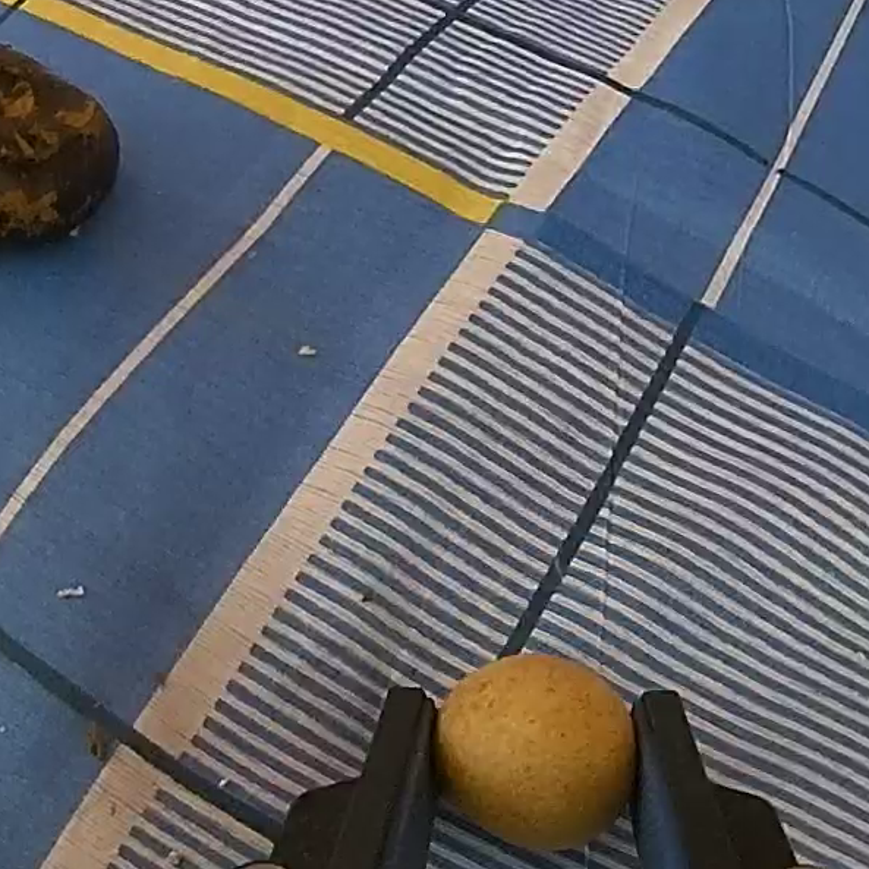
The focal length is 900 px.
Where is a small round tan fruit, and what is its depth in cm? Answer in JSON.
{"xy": [537, 752], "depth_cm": 10.6}
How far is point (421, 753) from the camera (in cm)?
10.5
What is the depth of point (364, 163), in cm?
16.1
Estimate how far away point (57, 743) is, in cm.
11.1
